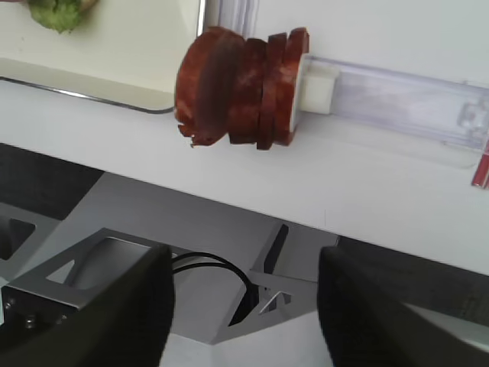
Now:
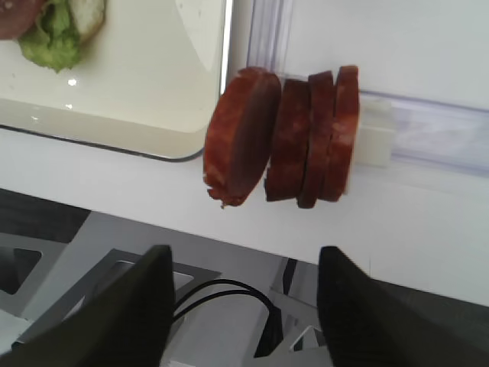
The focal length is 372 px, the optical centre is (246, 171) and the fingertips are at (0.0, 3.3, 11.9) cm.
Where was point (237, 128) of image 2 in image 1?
[203, 70]
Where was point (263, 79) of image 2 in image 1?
[228, 36]
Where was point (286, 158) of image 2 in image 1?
[244, 99]
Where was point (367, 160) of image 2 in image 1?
[313, 107]
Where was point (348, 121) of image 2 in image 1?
[292, 65]
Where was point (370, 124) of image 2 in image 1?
[313, 74]
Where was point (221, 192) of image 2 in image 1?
[190, 128]
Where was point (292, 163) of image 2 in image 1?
[249, 104]
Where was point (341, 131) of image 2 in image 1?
[287, 73]
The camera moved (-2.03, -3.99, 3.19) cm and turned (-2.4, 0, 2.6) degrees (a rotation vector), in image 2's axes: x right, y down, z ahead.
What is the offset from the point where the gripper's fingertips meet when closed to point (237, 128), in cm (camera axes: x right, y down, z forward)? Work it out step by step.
In image 1: (203, 70)
Lens distortion: small
Corrected for the turn = (203, 70) rotated by (2.4, 0, -2.6) degrees = (198, 55)
Parallax in y = 55 - 128 = -73 px
Pixels from centre = 55 - 171 = -116 px
Depth = (focal length * move down - pixels from centre * move ahead) / parallax = (372 * (-3.99) - (-116) * 3.19) / (-73) = (-1484.28 - (-370.04)) / (-73) = -1114.24 / (-73) = 15.3 cm
Right of the camera = (x - centre x) * depth / focal length = (237 - 246) * 15.3 / 372 = -0.4 cm
Down from the camera = (y - centre y) * depth / focal length = (128 - 171) * 15.3 / 372 = -1.8 cm
From the fingertips = (right, down, depth) - fingertips = (-0.4, -1.8, 15.3) - (0.0, 3.3, 11.9) = (-0.4, -5.1, 3.4) cm
If I closed now, would that point be between the fingertips? no
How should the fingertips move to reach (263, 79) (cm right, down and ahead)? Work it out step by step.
In image 1: (228, 36)
Lens distortion: small
Corrected for the turn = (228, 36) rotated by (2.4, 0, -2.6) degrees = (221, 19)
Parallax in y = 19 - 79 = -60 px
Pixels from centre = 19 - 171 = -152 px
Depth = (focal length * move down - pixels from centre * move ahead) / parallax = (372 * (-3.99) - (-152) * 3.19) / (-60) = (-1484.28 - (-484.88)) / (-60) = -999.4 / (-60) = 16.7 cm
Right of the camera = (x - centre x) * depth / focal length = (263 - 246) * 16.7 / 372 = 0.8 cm
Down from the camera = (y - centre y) * depth / focal length = (79 - 171) * 16.7 / 372 = -4.1 cm
From the fingertips = (right, down, depth) - fingertips = (0.8, -4.1, 16.7) - (0.0, 3.3, 11.9) = (0.8, -7.4, 4.8) cm
If I closed now, would that point be between the fingertips? no
